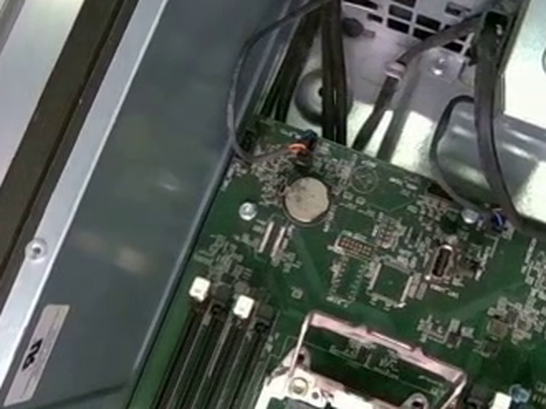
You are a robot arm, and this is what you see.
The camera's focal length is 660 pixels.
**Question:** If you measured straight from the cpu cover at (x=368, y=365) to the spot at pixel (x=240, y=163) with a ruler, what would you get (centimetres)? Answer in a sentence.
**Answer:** The distance of the cpu cover at (x=368, y=365) from the spot at pixel (x=240, y=163) is about 10.8 centimeters.

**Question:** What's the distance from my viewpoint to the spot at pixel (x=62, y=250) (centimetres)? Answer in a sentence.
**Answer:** Measured from the camera, the spot at pixel (x=62, y=250) is 15.9 centimeters away.

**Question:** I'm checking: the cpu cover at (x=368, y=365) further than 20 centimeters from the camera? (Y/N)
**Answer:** Y

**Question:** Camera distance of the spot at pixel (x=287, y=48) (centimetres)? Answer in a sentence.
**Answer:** From where the picture was taken, the spot at pixel (x=287, y=48) is about 32.4 centimeters away.

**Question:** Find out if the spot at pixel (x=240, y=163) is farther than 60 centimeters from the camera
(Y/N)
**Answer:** N

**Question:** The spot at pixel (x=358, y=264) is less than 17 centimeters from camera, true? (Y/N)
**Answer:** N

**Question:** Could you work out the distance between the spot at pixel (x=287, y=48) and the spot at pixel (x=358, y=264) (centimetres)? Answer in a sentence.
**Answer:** The direct distance between the spot at pixel (x=287, y=48) and the spot at pixel (x=358, y=264) works out to 11.1 centimeters.

